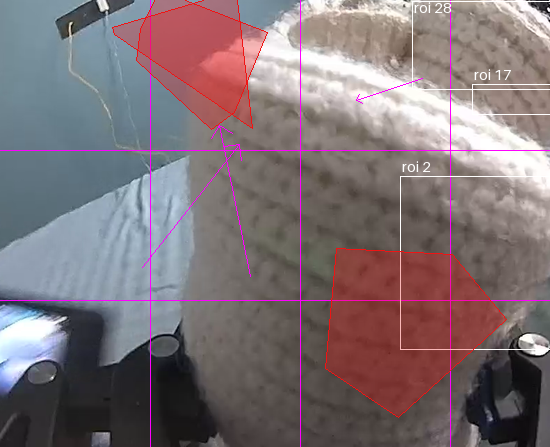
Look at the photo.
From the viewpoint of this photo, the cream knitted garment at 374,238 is 0.06 m away.
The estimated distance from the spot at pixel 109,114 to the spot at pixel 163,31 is 0.37 m.
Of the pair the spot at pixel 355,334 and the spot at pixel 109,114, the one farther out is the spot at pixel 109,114.
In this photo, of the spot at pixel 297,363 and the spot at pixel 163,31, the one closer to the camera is the spot at pixel 297,363.
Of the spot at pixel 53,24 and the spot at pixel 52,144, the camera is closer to the spot at pixel 53,24.
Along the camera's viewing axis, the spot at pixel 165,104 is 1.56 m out.
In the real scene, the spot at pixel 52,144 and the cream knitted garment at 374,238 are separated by 1.75 m, point to point.
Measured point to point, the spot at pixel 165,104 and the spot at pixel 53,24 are 0.55 m apart.
